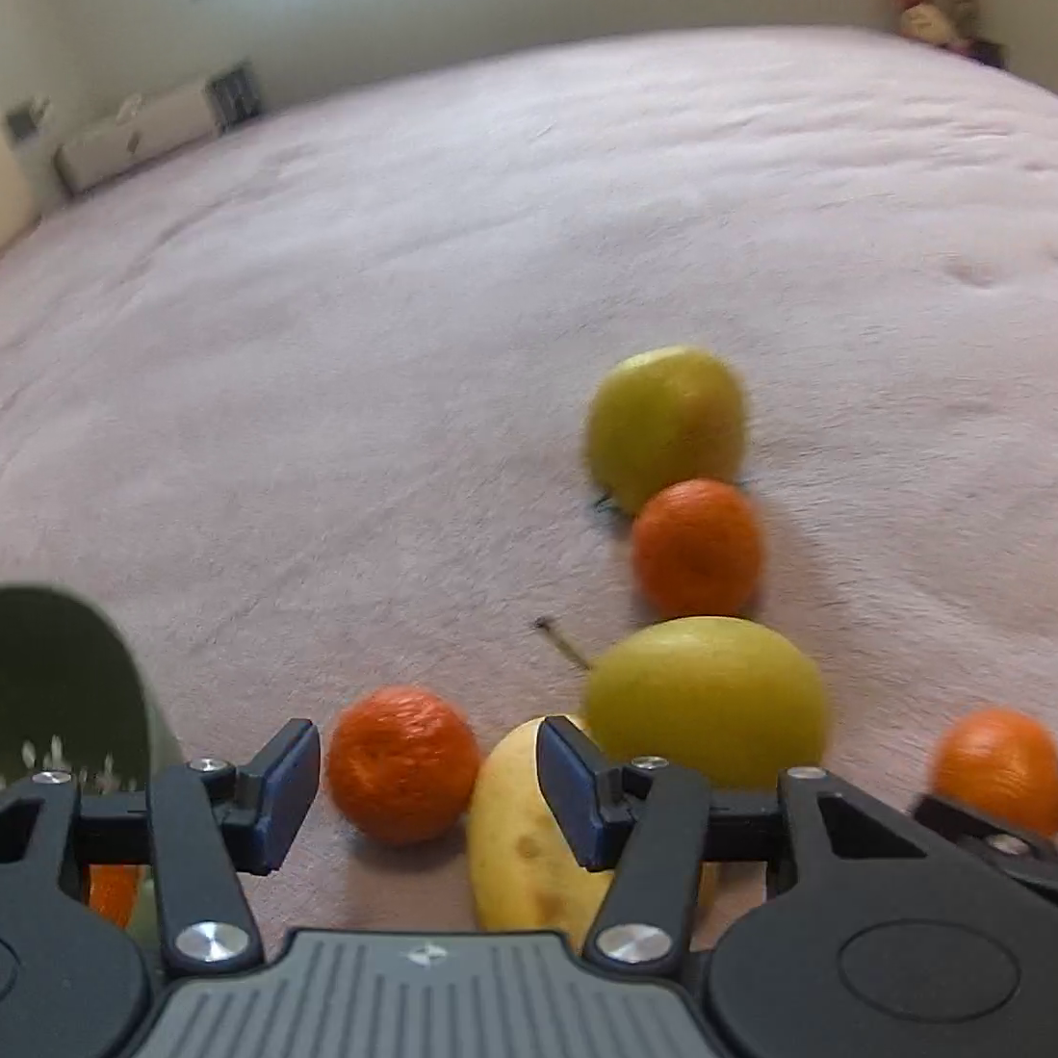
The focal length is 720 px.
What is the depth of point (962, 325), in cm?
28.4
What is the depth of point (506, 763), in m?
0.194
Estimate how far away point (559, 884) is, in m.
0.160
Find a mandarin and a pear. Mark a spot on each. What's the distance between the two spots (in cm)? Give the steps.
Mandarin: at (403, 765), depth ≈ 19.2 cm
Pear: at (709, 701), depth ≈ 16.2 cm
Gap in the image plane ≈ 7.7 cm
Depth gap = 19.2 - 16.2 = 3.0 cm
Distance = sqrt(gap in the image plane^2 + depth gap^2) = sqrt(7.7^2 + 3.0^2) = 8.3 cm
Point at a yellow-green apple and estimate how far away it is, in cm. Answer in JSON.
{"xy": [665, 428], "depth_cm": 23.8}
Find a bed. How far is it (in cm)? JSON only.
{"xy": [326, 325], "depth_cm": 45.5}
